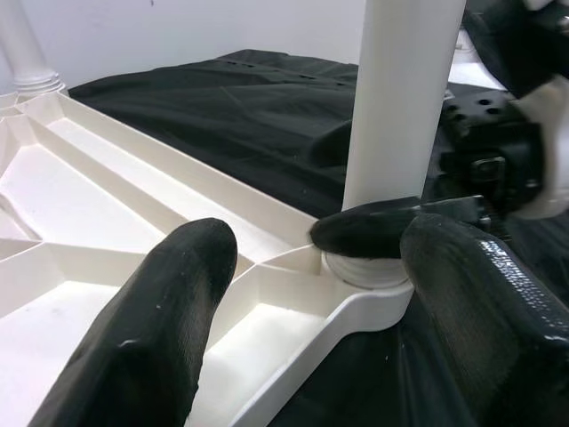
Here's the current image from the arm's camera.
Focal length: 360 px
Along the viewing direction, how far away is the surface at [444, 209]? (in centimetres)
Around 15.1cm.
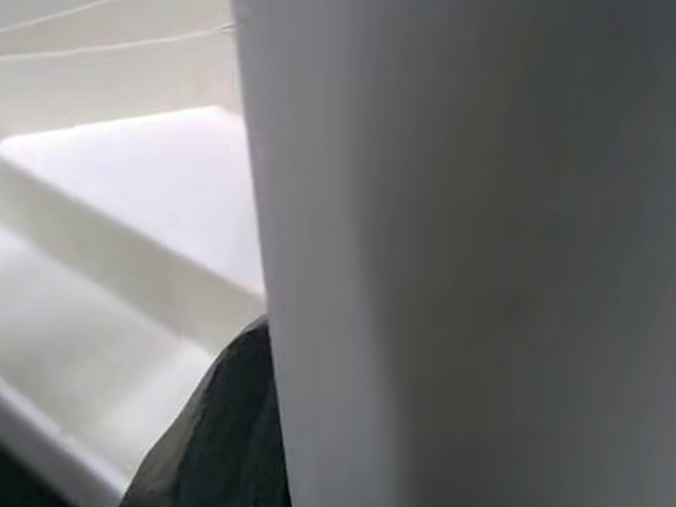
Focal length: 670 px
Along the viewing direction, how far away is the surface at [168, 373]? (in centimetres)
Around 19.4cm.
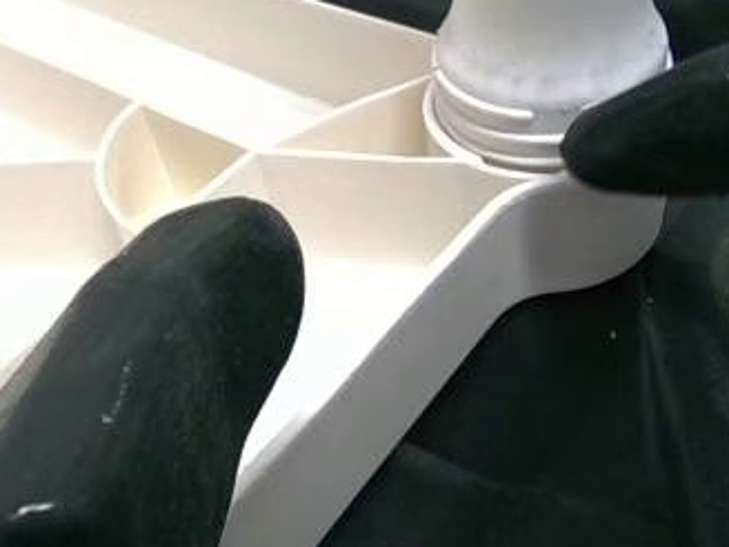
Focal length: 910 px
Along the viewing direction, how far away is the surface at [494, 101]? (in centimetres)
Around 16.2cm.
